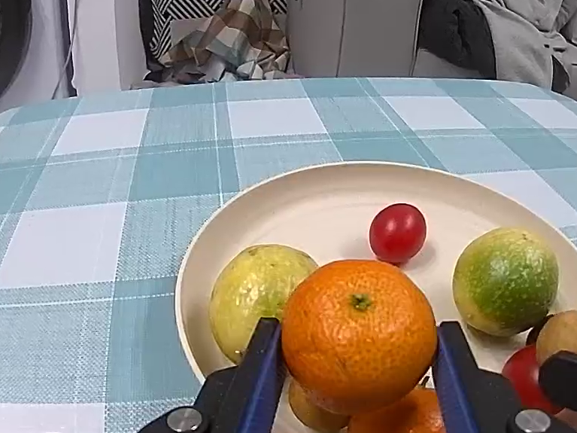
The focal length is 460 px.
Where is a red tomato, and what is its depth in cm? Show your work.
Pixel: (398, 230)
Edges: (372, 250), (423, 215)
Span in pixels = sqrt((423 - 372)^2 + (250 - 215)^2) = 62 px
Real span ≈ 3.1 cm
Distance from the camera = focal length * real span / span in pixels = 460 * 3.1 / 62 = 23.0 cm
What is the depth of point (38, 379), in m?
0.154
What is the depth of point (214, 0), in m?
1.407
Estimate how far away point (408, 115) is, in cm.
41.2
